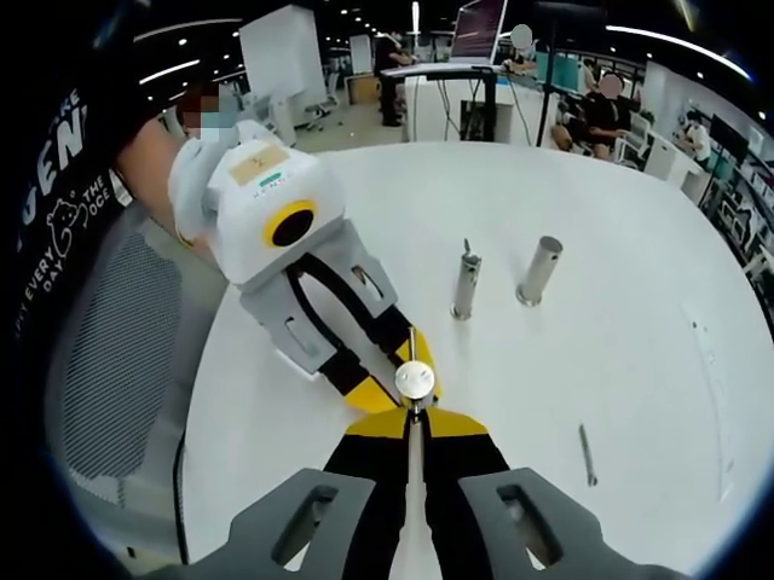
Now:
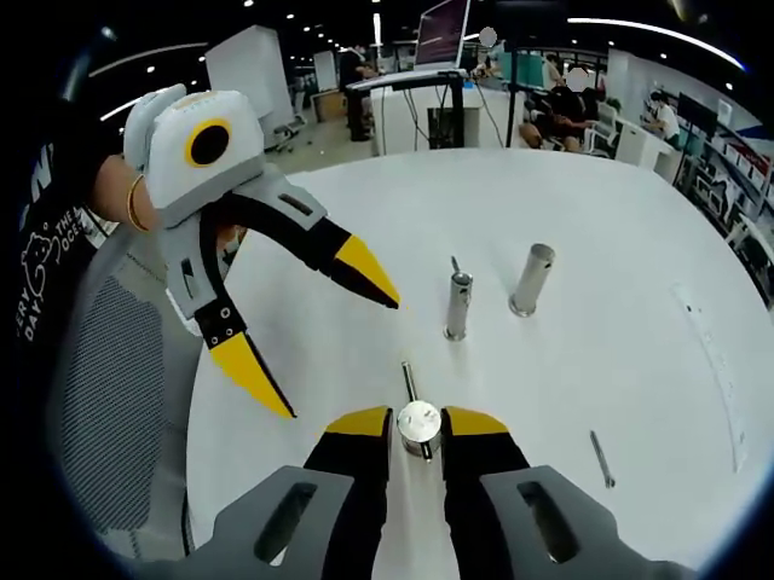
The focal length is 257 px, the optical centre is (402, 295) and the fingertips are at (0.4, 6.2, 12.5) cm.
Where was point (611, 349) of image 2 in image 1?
[609, 350]
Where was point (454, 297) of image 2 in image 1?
[462, 276]
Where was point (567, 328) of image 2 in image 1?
[569, 322]
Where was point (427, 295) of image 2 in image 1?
[440, 276]
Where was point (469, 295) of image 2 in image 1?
[476, 275]
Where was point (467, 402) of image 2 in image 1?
[465, 381]
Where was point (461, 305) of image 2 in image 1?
[468, 284]
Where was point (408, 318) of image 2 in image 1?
[419, 293]
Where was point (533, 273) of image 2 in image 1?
[541, 264]
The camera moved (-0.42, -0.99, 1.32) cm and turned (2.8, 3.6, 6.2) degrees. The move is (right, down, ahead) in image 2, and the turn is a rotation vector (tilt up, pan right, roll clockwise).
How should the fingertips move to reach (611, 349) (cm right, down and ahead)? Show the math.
Same point in image 1: (609, 350)
Lens distortion: large, but it has little effect on this depth
Corrected for the turn = (609, 350) rotated by (-2.8, -3.6, -6.2) degrees = (590, 339)
Parallax in x = 590 - 611 = -21 px
Pixels from centre = 590 - 402 = 188 px
Depth = (focal length * move right - pixels from centre * move ahead) / parallax = (257 * (-0.42) - 188 * 1.32) / (-21) = (-107.94 - 248.16) / (-21) = -356.1 / (-21) = 17.0 cm
Right of the camera ~ 18.7 cm
Down from the camera ~ 4.9 cm
From the fingertips = (right, down, depth) - fingertips = (18.7, 4.9, 17.0) - (0.4, 6.2, 12.5) = (18.3, -1.3, 4.5) cm
Between the fingers? no
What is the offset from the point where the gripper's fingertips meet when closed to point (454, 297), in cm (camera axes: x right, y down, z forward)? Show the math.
Same point in image 1: (462, 276)
Lens distortion: small
Corrected for the turn = (462, 276) rotated by (-2.8, -3.6, -6.2) degrees = (443, 283)
Parallax in y = 283 - 297 = -14 px
Pixels from centre = 283 - 295 = -12 px
Depth = (focal length * move down - pixels from centre * move ahead) / parallax = (257 * (-0.99) - (-12) * 1.32) / (-14) = (-254.43 - (-15.84)) / (-14) = -238.59 / (-14) = 17.0 cm
Right of the camera = (x - centre x) * depth / focal length = (454 - 402) * 17.0 / 257 = 3.4 cm
Down from the camera = (y - centre y) * depth / focal length = (297 - 295) * 17.0 / 257 = 0.1 cm
From the fingertips = (right, down, depth) - fingertips = (3.4, 0.1, 17.0) - (0.4, 6.2, 12.5) = (3.0, -6.1, 4.5) cm
Between the fingers? no
